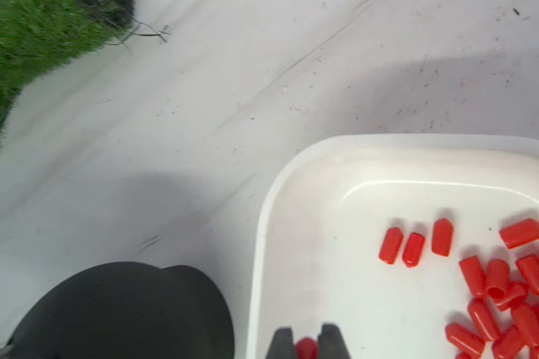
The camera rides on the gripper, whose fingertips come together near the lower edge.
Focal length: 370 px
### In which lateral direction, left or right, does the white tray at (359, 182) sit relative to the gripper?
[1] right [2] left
[1]

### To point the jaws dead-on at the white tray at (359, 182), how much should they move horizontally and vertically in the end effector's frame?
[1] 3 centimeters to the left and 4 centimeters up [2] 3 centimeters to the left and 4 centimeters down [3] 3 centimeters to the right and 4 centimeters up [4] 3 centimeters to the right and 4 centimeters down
[4]

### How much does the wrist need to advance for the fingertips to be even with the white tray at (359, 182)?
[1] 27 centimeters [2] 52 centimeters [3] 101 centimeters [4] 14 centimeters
[4]

